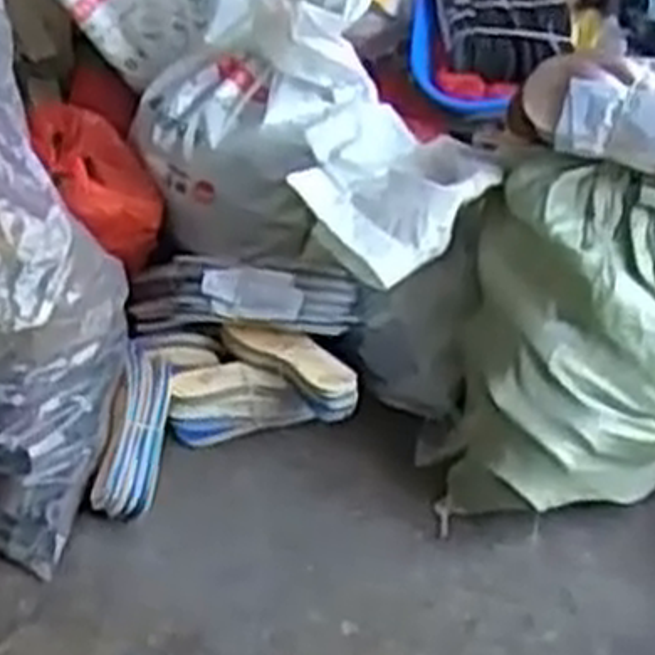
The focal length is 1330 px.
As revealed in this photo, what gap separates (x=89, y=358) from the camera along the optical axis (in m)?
1.66

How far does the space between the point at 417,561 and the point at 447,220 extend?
44.1 cm

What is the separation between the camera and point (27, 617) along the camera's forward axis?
163.9 centimetres

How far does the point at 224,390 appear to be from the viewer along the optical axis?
188.0 cm

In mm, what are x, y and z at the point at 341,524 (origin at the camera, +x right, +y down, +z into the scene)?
(18, 261, 1780)

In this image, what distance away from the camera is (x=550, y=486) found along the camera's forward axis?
1.69m

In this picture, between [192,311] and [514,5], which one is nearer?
[192,311]

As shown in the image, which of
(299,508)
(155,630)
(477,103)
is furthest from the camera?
(477,103)

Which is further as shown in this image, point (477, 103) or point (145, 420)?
point (477, 103)

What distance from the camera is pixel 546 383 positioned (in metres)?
1.66

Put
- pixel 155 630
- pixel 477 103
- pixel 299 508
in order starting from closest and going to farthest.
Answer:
1. pixel 155 630
2. pixel 299 508
3. pixel 477 103

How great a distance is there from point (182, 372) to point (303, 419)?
185 mm

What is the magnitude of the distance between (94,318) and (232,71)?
0.52 m

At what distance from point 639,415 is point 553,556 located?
0.24m

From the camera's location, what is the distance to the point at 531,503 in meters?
1.70

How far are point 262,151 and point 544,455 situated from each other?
60.9 cm

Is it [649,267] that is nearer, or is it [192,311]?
[649,267]

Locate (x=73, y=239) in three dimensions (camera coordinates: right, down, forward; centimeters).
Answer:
(-31.6, -10.9, 164.3)

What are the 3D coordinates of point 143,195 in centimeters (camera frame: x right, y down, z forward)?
(-28.1, -20.2, 202.5)

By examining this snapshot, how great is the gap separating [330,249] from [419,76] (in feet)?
2.03

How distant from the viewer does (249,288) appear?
1862 millimetres

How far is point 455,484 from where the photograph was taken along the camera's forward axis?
178.8 centimetres

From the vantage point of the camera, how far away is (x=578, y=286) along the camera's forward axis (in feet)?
5.28
